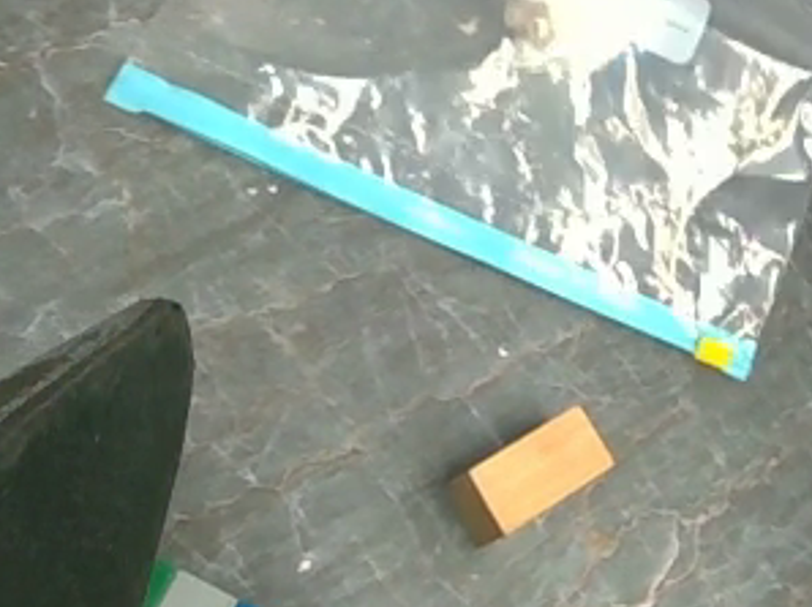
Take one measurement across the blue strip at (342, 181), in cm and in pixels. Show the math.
True size ≈ 27.0 cm
Edge pixels: (115, 81), (751, 361)
Size in the image = √((751 − 115)² + (361 − 81)²) = 695 px
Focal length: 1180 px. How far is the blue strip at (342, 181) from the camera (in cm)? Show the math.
Depth = focal length × true size / size in the image = 1180 × 27.0 / 695 = 45.8 cm
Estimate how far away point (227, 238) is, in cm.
41.4
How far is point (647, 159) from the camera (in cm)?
50.7
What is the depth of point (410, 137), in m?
0.462
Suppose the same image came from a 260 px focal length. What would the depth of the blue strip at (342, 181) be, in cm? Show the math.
Depth = focal length × true size / size in the image = 260 × 27.0 / 695 = 10.1 cm
